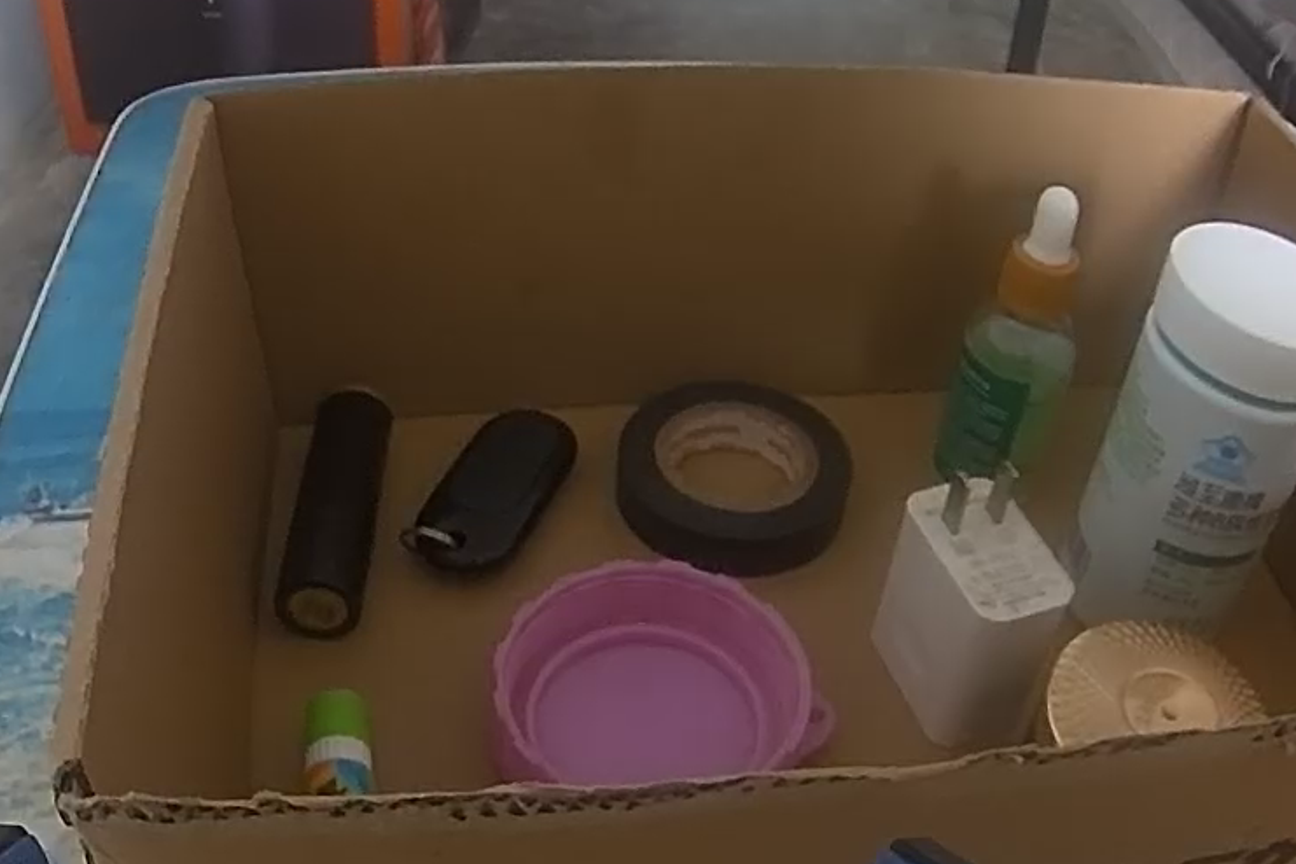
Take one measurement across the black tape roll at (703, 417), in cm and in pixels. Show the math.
Real span ≈ 6.3 cm
Edge pixels: (619, 448), (845, 505)
Span in pixels = √((845 - 619)² + (505 - 448)²) = 233 px
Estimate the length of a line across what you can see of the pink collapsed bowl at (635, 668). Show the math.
Real span ≈ 7.2 cm
Edge pixels: (493, 680), (808, 662)
Span in pixels = √((808 - 493)² + (680 - 662)²) = 316 px
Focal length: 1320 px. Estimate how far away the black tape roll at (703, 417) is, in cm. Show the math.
Depth = focal length · real span / span in pixels = 1320 · 6.3 / 233 = 35.7 cm
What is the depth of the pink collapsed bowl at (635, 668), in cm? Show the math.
Depth = focal length · real span / span in pixels = 1320 · 7.2 / 316 = 30.1 cm
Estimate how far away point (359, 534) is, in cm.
33.4
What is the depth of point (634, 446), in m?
0.354
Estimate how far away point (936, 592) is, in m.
0.283
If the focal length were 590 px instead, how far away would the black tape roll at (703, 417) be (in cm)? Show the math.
Depth = focal length · real span / span in pixels = 590 · 6.3 / 233 = 16.0 cm
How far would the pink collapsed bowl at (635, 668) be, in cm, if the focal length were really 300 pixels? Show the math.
Depth = focal length · real span / span in pixels = 300 · 7.2 / 316 = 6.8 cm
